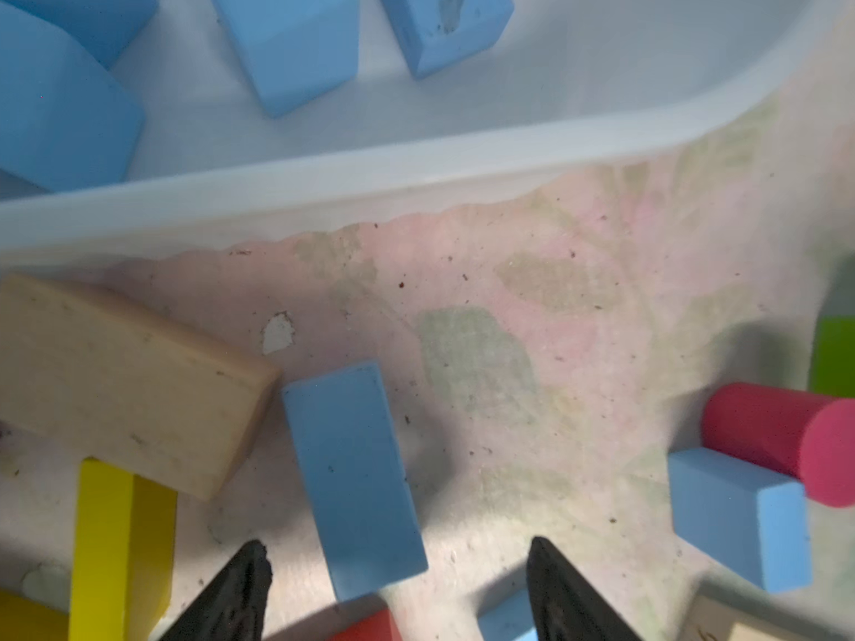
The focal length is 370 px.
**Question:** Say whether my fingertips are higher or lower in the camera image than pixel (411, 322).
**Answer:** lower

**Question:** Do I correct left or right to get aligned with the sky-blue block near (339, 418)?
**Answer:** left

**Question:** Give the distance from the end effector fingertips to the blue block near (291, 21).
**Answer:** 4.7 in

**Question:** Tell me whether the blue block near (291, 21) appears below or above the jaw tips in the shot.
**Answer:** above

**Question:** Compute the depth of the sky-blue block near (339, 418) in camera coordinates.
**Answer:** 4.0 in

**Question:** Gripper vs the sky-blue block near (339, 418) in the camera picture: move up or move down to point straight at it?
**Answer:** up

